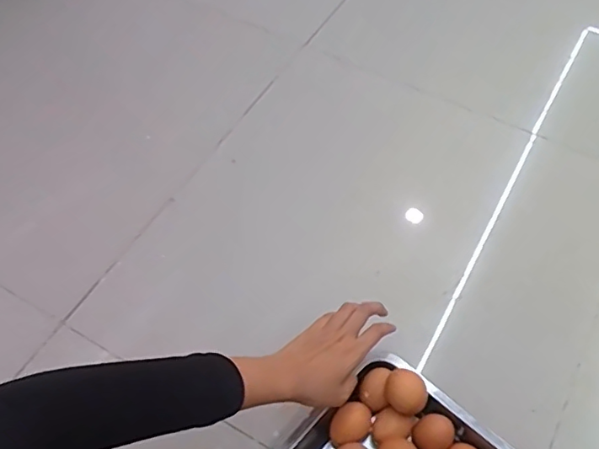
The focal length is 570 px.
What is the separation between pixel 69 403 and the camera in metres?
0.395

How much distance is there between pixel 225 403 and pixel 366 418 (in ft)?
0.724

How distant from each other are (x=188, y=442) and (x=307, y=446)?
13.9 cm

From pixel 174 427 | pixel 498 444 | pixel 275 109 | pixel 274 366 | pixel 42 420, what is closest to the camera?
pixel 42 420

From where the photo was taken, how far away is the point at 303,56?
0.985 metres

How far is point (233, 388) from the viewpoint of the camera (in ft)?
1.561

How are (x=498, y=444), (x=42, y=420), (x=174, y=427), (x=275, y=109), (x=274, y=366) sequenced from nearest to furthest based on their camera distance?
(x=42, y=420), (x=174, y=427), (x=274, y=366), (x=498, y=444), (x=275, y=109)

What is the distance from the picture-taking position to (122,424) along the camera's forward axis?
1.371 ft

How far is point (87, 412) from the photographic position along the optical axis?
40.0cm

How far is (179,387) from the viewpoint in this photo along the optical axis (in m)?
0.452

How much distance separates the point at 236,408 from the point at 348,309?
170 millimetres

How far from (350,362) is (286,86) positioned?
1.858 ft

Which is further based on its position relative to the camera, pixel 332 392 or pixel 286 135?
pixel 286 135

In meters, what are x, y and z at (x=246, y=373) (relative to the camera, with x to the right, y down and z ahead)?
(-0.044, 0.126, 0.487)

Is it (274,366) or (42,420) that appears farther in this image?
(274,366)

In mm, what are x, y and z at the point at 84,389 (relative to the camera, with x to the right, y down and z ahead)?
(-146, 113, 405)

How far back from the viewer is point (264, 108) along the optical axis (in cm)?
92.9

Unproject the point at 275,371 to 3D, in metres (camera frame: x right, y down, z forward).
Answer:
(-0.021, 0.131, 0.513)

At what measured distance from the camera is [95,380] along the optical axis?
0.414m

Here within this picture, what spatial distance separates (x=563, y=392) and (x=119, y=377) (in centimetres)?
51.0

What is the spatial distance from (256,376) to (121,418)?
11.8 cm

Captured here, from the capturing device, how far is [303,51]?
3.219 feet
